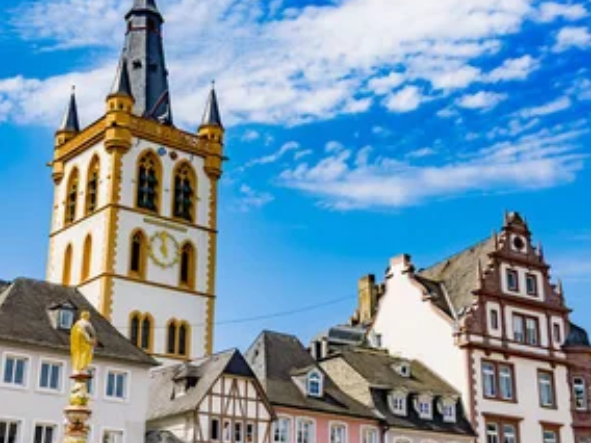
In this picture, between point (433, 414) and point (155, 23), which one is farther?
point (155, 23)

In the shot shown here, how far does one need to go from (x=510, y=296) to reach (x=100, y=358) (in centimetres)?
2508

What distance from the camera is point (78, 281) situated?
67118 millimetres

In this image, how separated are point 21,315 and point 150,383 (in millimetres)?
9310

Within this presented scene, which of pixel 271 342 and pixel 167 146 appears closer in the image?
pixel 271 342

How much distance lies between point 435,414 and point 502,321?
7.45m

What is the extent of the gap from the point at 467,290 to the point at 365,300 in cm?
1285

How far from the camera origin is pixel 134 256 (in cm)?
6599

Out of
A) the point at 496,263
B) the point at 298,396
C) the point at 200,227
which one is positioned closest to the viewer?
the point at 298,396

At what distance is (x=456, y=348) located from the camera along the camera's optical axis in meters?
55.0

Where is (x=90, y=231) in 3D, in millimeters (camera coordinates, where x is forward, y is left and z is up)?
(67637, 13406, -687)

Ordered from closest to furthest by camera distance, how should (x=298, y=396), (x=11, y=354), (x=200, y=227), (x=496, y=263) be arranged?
1. (x=11, y=354)
2. (x=298, y=396)
3. (x=496, y=263)
4. (x=200, y=227)

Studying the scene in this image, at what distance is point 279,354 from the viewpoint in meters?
50.6

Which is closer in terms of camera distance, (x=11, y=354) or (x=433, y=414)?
(x=11, y=354)

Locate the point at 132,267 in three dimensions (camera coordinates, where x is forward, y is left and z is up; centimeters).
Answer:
(6560, 1037, -291)

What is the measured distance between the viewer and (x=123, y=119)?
224ft

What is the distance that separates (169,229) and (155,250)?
2094 millimetres

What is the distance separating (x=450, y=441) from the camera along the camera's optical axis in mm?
51996

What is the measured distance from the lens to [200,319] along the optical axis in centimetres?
6728

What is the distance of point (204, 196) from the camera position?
72.3 meters

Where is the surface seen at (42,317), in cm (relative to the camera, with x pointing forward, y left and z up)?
(4337, 1063, -403)

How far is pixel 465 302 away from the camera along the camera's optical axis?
5651 cm

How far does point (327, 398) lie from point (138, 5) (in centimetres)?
3985
